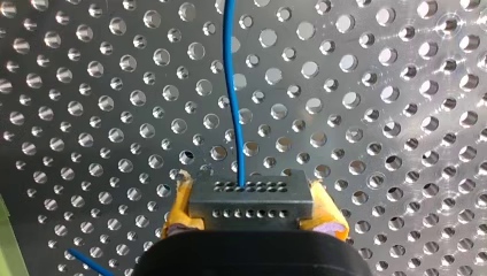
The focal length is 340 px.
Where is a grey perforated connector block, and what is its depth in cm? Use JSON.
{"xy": [264, 206], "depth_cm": 11.4}
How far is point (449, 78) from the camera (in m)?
0.183
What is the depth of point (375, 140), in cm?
19.7
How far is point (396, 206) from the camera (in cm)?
20.9
